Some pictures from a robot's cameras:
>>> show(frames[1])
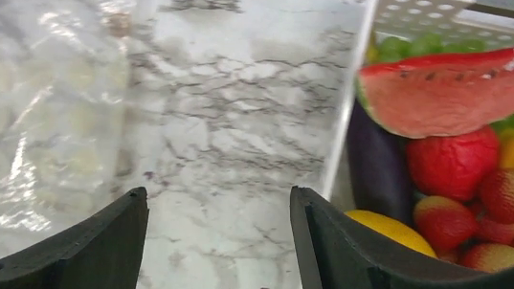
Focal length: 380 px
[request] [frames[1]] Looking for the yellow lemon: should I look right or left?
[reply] right
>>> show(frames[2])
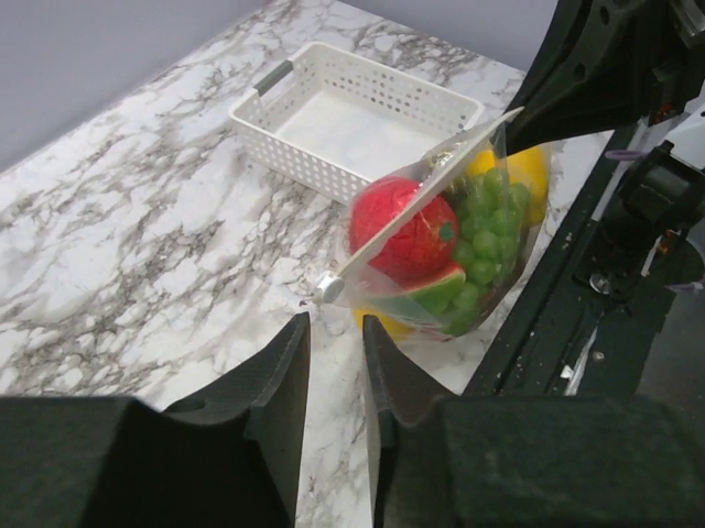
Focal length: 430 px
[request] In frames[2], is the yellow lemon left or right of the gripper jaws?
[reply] right
